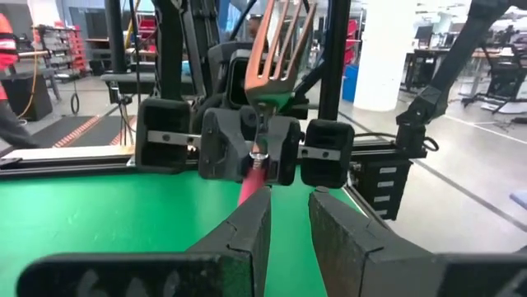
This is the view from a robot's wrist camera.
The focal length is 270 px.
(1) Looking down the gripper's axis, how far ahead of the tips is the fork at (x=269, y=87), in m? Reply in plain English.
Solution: Looking down the gripper's axis, the fingertips are behind the fork at (x=269, y=87) by 0.082 m.
